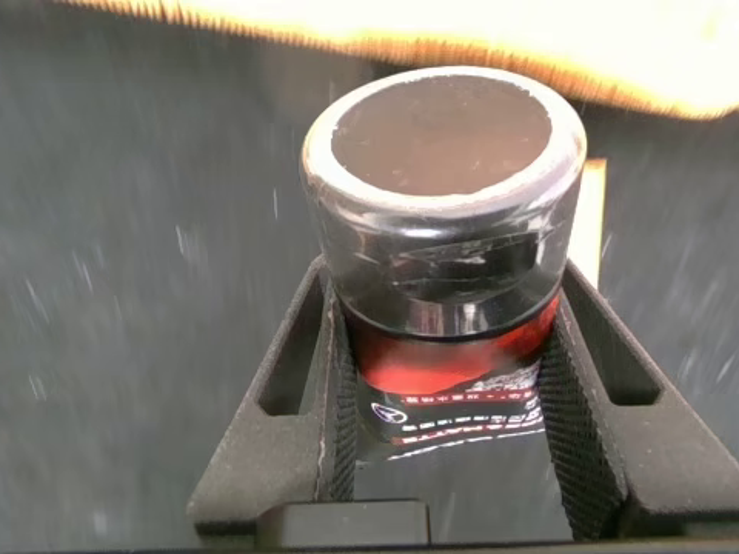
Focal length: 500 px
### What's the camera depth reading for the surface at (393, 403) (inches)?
~3.9 inches

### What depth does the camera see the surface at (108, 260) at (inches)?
~8.7 inches

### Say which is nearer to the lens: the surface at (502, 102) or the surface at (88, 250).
the surface at (502, 102)

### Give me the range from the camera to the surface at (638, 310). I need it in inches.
~10.8 inches

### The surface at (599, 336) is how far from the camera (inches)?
~3.4 inches

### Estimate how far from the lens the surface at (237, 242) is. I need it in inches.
~9.0 inches

